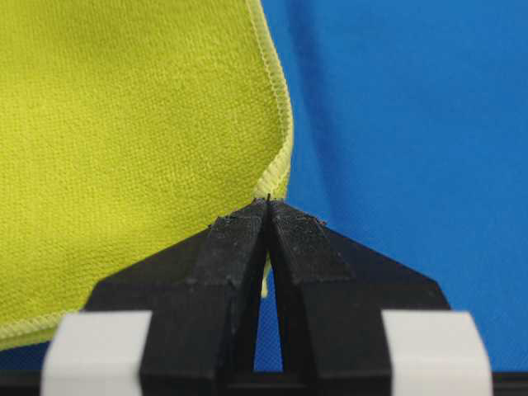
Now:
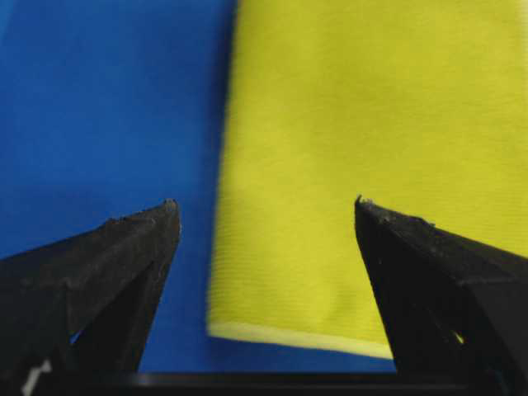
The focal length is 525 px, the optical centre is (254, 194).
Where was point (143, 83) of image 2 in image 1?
out of view
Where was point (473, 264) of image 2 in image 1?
on the gripper
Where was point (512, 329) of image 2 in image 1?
on the gripper
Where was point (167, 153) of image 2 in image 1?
out of view
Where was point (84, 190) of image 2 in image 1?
out of view
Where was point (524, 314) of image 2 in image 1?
on the gripper
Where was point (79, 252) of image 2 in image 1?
on the gripper
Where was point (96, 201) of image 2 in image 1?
out of view
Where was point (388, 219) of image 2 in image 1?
on the gripper
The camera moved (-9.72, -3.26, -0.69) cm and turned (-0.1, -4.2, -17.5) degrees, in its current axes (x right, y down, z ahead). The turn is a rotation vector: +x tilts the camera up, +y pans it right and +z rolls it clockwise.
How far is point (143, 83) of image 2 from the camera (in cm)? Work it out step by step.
In image 1: out of view, so can't triangulate
Depth ≈ 23.8 cm
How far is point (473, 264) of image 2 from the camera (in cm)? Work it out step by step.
In image 1: it moves with the camera, so can't triangulate
Depth ≈ 9.3 cm
